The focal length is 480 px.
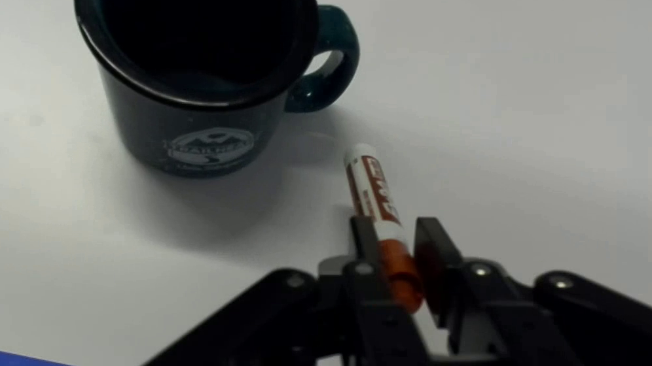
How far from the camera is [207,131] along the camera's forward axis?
207mm

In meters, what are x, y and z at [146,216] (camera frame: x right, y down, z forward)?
(-0.097, 0.018, 0.256)

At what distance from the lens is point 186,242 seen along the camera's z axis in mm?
257

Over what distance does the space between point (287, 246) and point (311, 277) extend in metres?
0.153

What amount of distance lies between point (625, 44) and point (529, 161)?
0.535 ft

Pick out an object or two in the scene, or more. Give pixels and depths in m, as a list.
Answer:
- red marker (376,189): 0.203 m

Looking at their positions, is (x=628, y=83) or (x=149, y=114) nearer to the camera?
(x=149, y=114)

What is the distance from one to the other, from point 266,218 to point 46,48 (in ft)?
0.530

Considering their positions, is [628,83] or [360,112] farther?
[628,83]

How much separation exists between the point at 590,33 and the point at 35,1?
0.411m

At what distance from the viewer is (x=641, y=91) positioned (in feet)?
1.319

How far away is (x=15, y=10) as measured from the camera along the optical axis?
0.908 feet

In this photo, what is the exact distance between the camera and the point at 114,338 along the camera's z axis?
0.230 m

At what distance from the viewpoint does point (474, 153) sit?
33.5 cm

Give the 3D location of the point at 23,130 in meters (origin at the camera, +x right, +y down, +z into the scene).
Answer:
(-0.164, -0.029, 0.254)

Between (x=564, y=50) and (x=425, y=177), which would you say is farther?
(x=564, y=50)

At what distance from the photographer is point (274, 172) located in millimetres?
287

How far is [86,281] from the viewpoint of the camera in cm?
23.6
